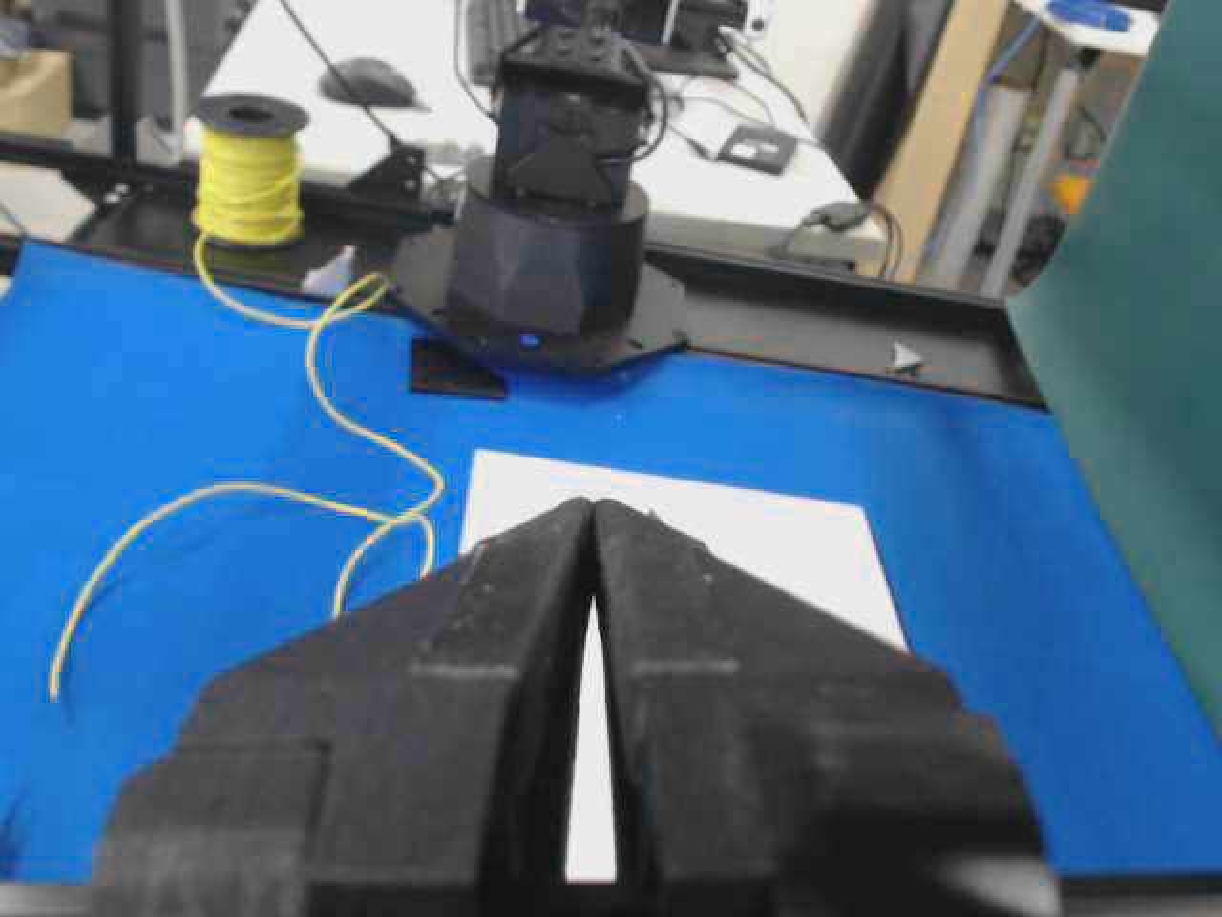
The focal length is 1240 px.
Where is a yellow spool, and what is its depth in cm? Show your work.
Position in the image: (252, 169)
Edges: (248, 249), (253, 94)
Size in the image = √((253 - 248)² + (249 - 94)²) = 155 px
Physical size ≈ 10.4 cm
Distance from the camera = focal length × physical size / size in the image = 1240 × 10.4 / 155 = 83.2 cm
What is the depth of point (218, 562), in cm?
56.1
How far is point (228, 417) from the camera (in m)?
0.663
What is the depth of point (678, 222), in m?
1.094
